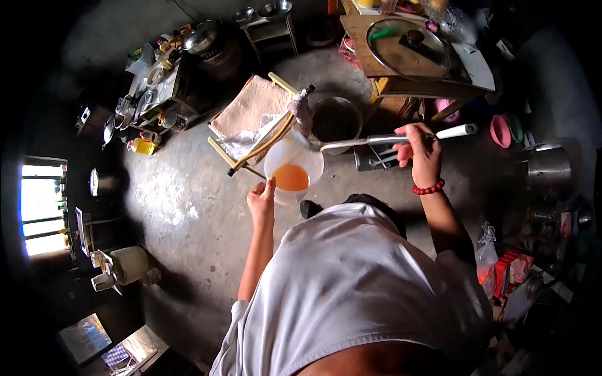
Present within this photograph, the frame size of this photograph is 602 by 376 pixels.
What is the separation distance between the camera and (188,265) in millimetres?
1529

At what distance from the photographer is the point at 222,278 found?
4.986 ft

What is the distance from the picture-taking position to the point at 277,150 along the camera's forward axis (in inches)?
20.22

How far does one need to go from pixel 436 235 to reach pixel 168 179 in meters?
2.109

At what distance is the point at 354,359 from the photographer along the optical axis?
4.46 inches

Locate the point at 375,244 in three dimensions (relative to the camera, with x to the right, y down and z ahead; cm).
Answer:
(8.4, 7.4, 25.9)

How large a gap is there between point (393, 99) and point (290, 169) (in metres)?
1.046

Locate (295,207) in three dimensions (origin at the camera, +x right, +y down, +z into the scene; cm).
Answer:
(-15.1, 10.3, 137.2)

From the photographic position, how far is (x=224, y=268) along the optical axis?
4.872 feet

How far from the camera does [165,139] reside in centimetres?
142.8

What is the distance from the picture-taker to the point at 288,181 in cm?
70.2

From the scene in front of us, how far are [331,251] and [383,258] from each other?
74mm

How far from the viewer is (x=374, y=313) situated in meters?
0.154

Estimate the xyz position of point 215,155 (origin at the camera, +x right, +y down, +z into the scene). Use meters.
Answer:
(-0.841, -0.310, 1.436)

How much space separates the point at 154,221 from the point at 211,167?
1.073 metres

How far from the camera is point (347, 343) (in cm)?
12.8
